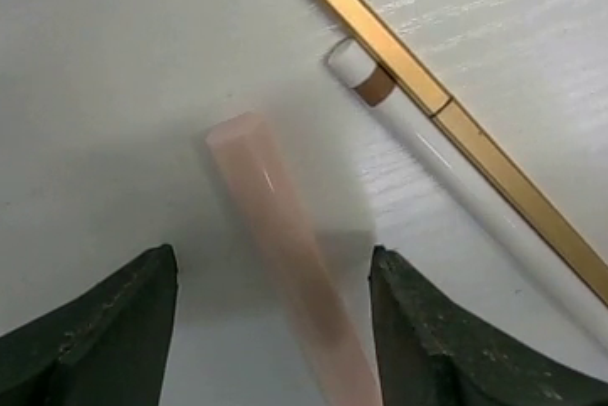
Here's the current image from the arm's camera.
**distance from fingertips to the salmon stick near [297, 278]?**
0.010m

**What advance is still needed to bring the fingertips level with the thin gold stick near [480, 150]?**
0.015m

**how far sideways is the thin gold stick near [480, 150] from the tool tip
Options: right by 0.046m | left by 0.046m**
right by 0.046m

